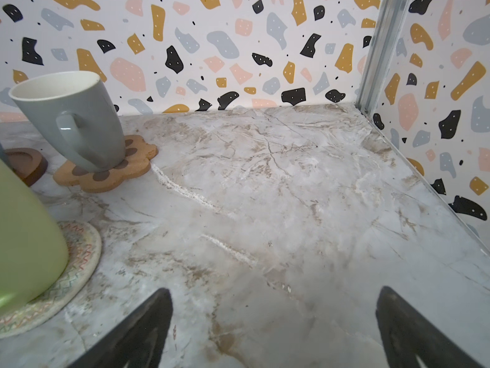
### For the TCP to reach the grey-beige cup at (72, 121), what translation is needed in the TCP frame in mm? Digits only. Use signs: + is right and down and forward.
(-198, -40, 151)

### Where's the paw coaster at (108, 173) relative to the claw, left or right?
left

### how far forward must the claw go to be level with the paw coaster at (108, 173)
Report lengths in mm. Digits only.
197

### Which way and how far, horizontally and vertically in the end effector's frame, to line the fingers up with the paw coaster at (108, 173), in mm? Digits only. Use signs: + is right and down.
(-220, 36)

